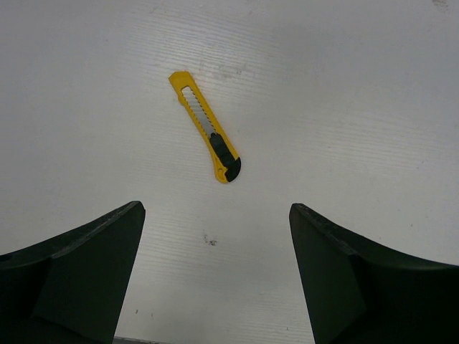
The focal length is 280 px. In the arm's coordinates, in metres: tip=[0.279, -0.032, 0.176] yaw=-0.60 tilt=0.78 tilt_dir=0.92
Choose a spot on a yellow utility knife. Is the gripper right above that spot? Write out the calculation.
Yellow utility knife: pixel (225, 158)
Where the gripper would land: (215, 177)
Offset right in the picture ≈ 0.011 m
Offset up in the picture ≈ 0.021 m
Picture right, in the arm's axes = (cos(yaw), sin(yaw)) = (cos(-0.60), sin(-0.60)) = (0.825, -0.565)
Picture up, in the arm's axes = (-sin(yaw), cos(yaw)) = (0.565, 0.825)
Move = offset right * picture right + offset up * picture up = 0.011 * (0.825, -0.565) + 0.021 * (0.565, 0.825) = (0.021, 0.011) m
New position = tip + move = (0.279, -0.032) + (0.021, 0.011) = (0.300, -0.021) m
Length of the move = sqrt(0.021^2 + 0.011^2) = 0.024 m
Lined up (within 0.02 m)? 0.024 >= 0.02, so no
